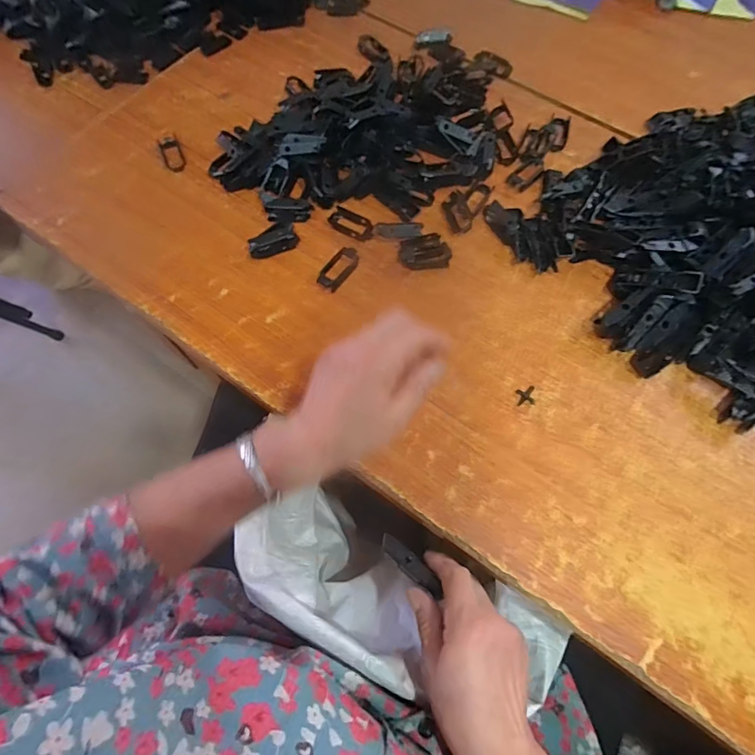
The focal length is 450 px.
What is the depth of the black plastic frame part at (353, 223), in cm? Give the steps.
Edge pixels: (330, 214), (373, 234)
Real span ~ 5.0 cm
Apparent span = sqrt((373 - 330)**2 + (234 - 214)**2) = 47 px
Depth = focal length * real span / apparent span = 450 * 5.0 / 47 = 47.9 cm
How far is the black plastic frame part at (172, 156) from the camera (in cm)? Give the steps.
Edge pixels: (166, 136), (178, 172)
Real span ~ 4.3 cm
Apparent span = sqrt((178 - 166)**2 + (172 - 136)**2) = 38 px
Depth = focal length * real span / apparent span = 450 * 4.3 / 38 = 50.9 cm
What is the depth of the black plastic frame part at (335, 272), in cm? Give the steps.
Edge pixels: (355, 249), (322, 287)
Real span ~ 5.1 cm
Apparent span = sqrt((355 - 322)**2 + (287 - 249)**2) = 50 px
Depth = focal length * real span / apparent span = 450 * 5.1 / 50 = 45.9 cm
